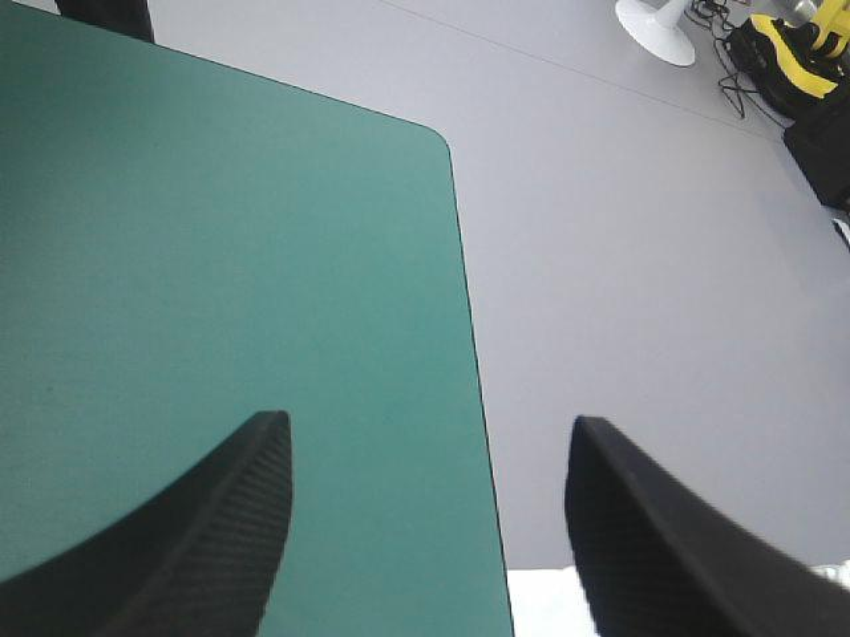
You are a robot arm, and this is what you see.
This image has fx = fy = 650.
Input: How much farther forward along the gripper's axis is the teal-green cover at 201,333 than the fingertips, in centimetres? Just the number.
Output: 36.3
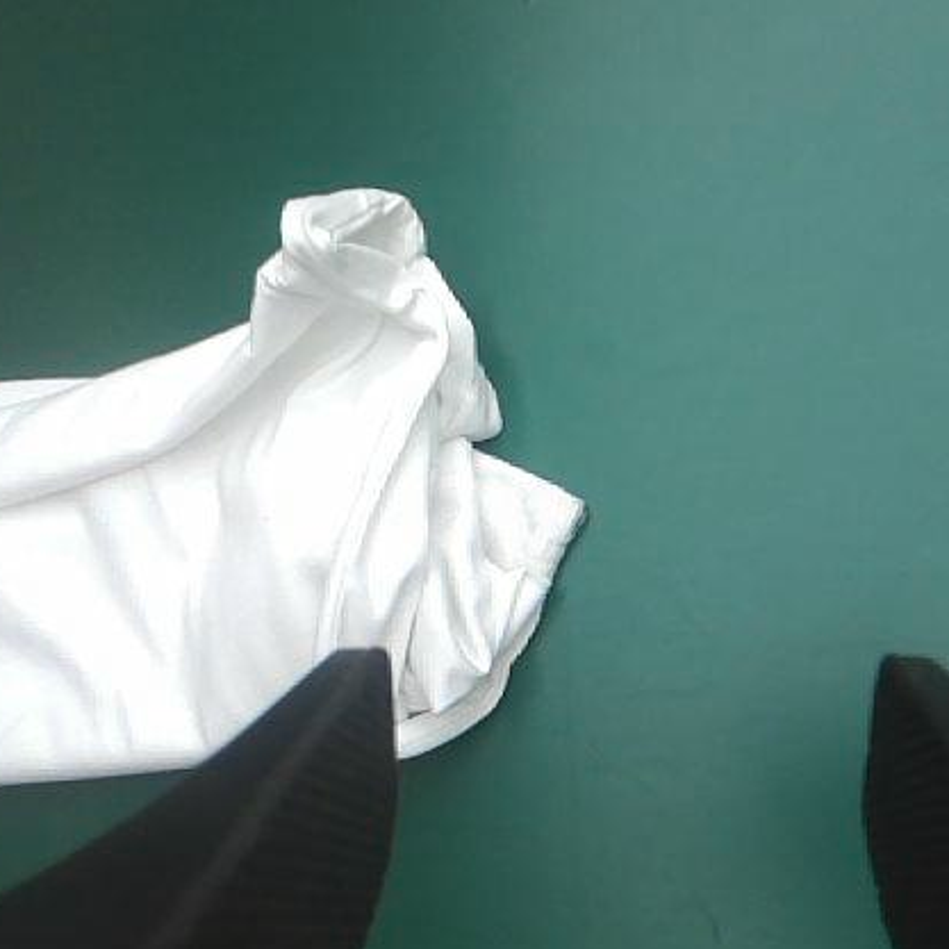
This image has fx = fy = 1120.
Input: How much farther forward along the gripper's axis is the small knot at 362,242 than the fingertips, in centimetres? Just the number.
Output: 24.4
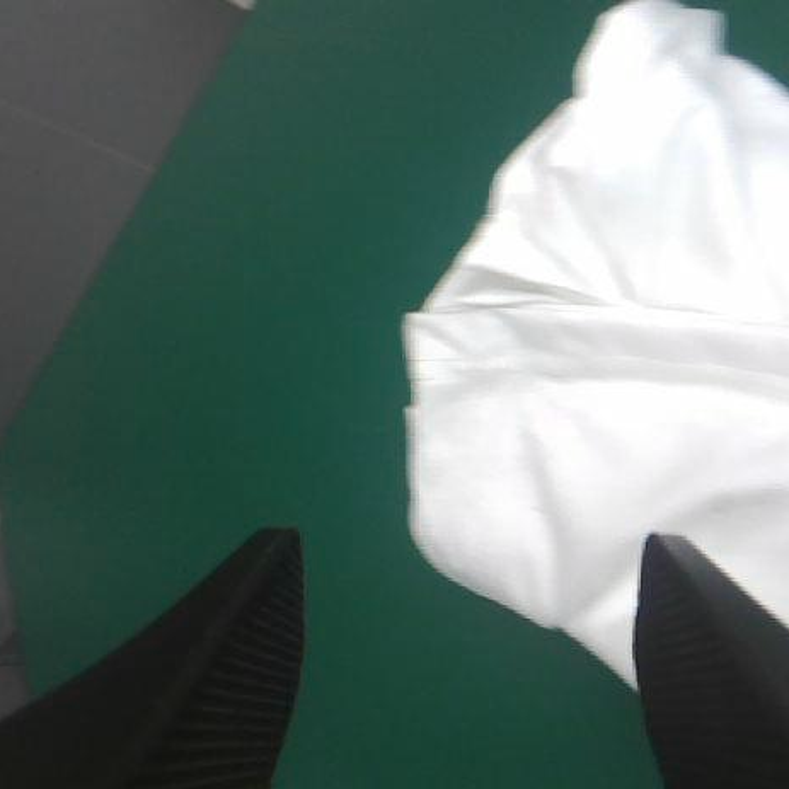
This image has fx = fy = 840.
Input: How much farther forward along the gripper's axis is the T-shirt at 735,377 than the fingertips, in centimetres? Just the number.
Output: 13.6
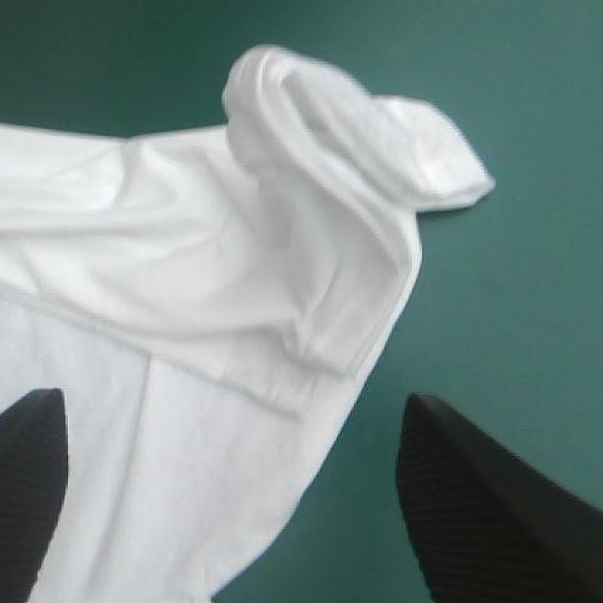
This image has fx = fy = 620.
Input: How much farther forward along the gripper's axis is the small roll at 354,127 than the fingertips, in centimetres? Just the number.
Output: 24.4
